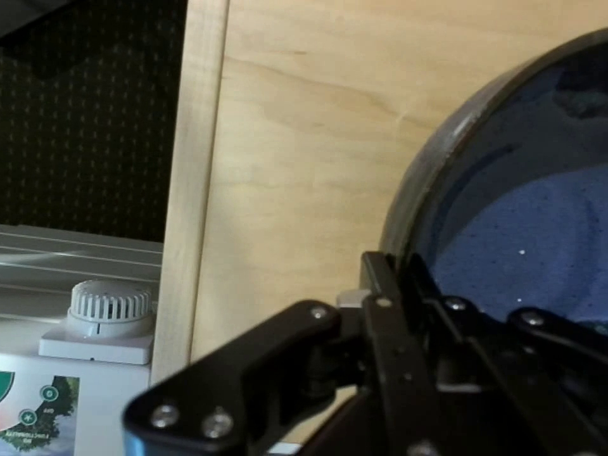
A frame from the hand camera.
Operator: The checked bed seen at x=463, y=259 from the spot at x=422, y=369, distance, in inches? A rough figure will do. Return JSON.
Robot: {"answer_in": null}
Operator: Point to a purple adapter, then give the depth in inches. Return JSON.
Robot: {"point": null, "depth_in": null}
